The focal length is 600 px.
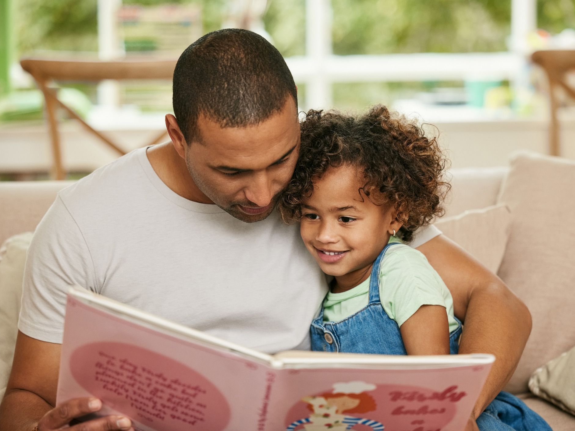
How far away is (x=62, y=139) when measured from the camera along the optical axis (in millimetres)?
3143

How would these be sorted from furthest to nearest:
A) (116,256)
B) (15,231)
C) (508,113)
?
(508,113) > (15,231) > (116,256)

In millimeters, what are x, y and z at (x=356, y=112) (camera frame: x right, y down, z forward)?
(160, -239, 1402)

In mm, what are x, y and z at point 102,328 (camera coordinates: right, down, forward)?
(-260, 158, 843)

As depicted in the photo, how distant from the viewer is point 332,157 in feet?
4.07

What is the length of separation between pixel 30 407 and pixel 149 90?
2933mm

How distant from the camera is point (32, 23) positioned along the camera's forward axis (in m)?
3.78

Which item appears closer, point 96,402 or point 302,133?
point 96,402

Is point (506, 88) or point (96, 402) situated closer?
point (96, 402)

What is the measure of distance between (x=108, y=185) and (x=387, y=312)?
0.62 metres

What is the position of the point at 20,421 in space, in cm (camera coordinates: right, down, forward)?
(-47, 36, 106)

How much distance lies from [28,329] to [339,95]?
3.08 meters

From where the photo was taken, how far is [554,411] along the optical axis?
1.44 metres

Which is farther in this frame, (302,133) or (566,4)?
(566,4)

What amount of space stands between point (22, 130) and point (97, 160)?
42 cm

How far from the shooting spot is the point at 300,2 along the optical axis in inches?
149

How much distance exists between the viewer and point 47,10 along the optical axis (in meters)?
3.81

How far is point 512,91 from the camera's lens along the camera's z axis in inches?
147

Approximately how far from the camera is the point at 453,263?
1.32m

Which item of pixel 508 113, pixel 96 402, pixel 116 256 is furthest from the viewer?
pixel 508 113

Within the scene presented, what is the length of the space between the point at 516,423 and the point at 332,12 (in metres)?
3.06

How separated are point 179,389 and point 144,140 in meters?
2.52

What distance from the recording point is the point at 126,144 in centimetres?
323
